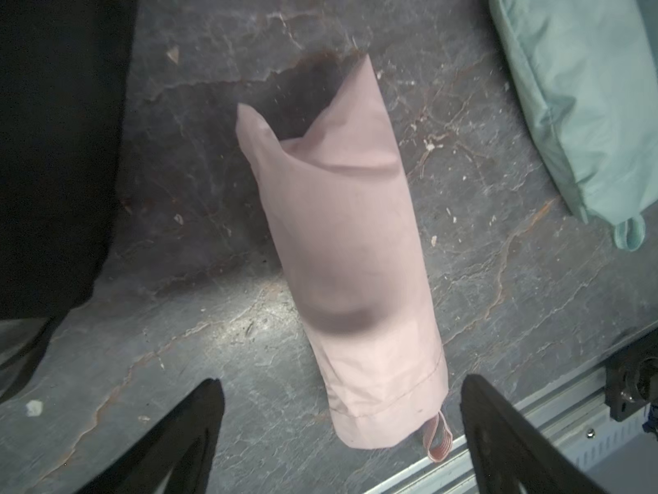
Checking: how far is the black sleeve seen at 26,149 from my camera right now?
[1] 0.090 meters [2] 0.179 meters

[1]

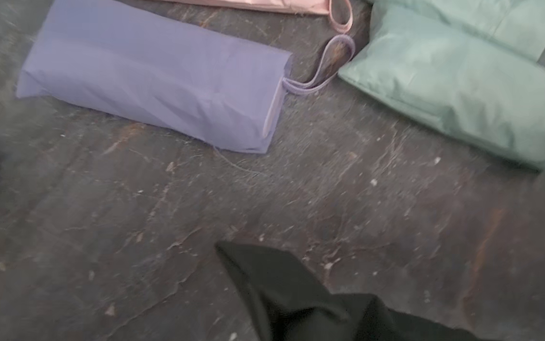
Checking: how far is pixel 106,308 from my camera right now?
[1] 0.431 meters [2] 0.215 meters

[2]

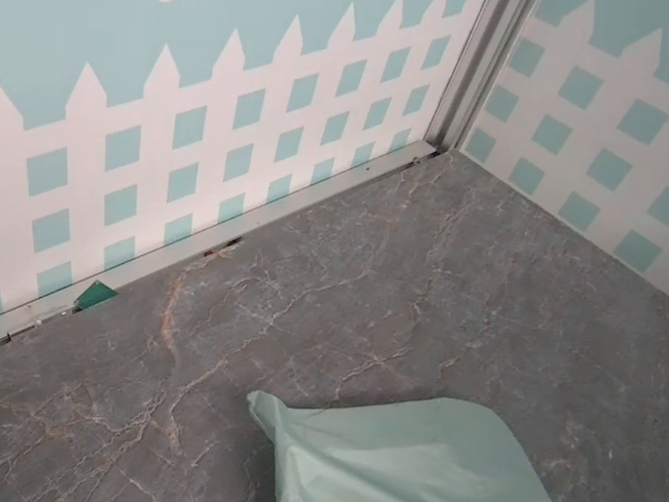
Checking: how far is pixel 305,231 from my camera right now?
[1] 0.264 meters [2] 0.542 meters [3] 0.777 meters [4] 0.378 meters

[2]

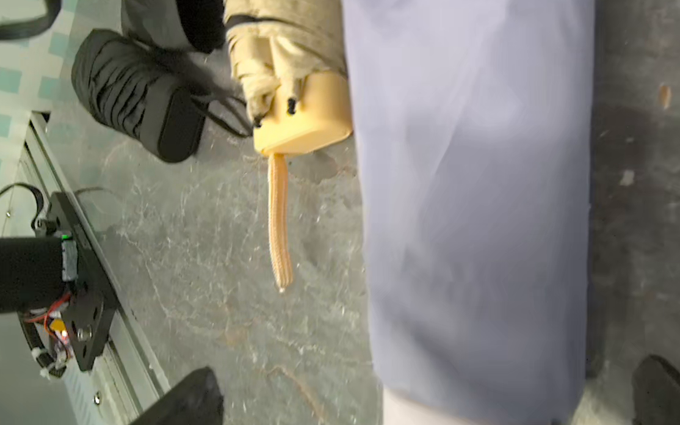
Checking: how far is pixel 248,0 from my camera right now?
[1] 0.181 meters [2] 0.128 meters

[1]

